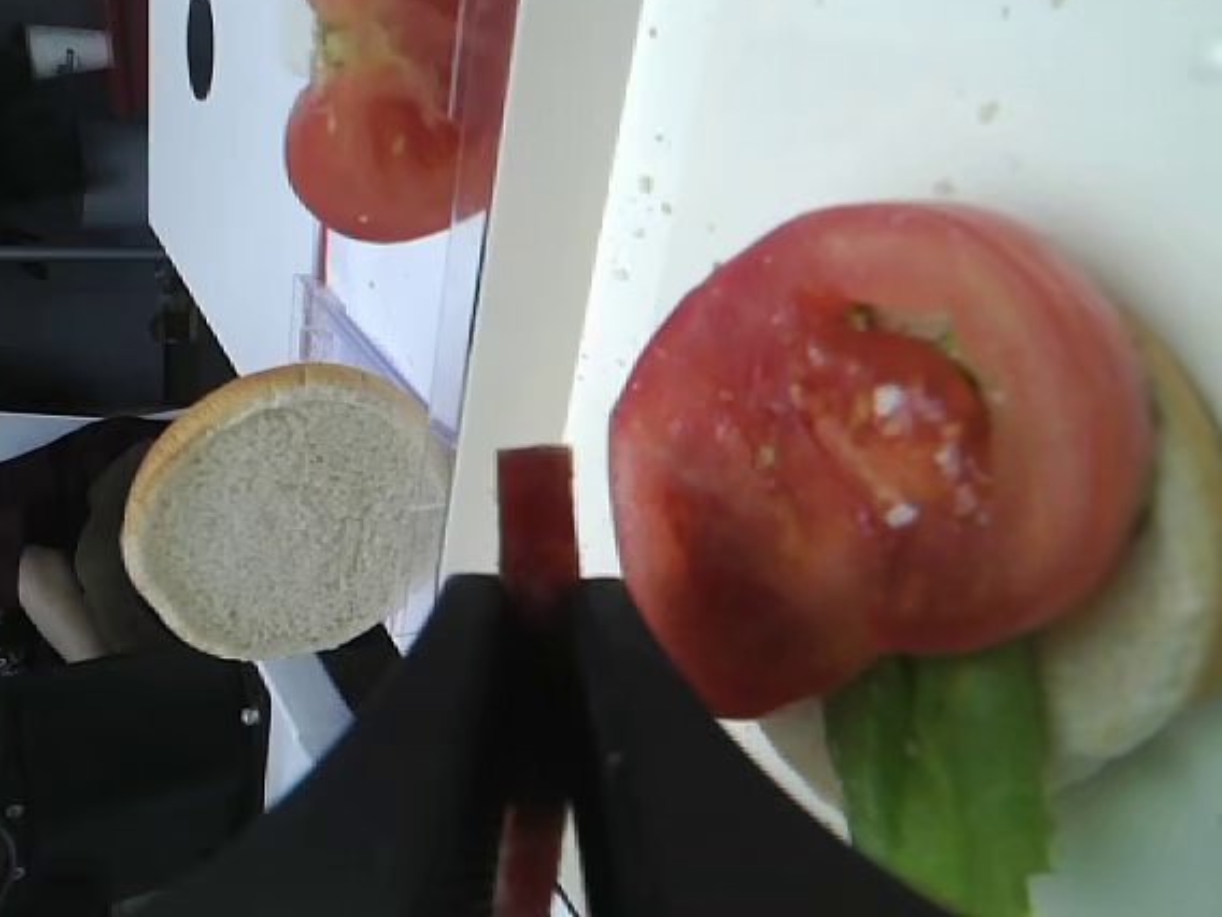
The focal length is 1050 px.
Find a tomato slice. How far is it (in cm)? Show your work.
Position in the image: (881, 438)
Edges: (805, 215), (936, 650)
Span in pixels = √((936 - 805)² + (650 - 215)²) = 454 px
True span ≈ 5.8 cm
Distance = focal length · true span / span in pixels = 1050 · 5.8 / 454 = 13.4 cm
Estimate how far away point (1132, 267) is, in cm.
13.1
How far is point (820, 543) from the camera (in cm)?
14.2
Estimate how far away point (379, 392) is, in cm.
27.5
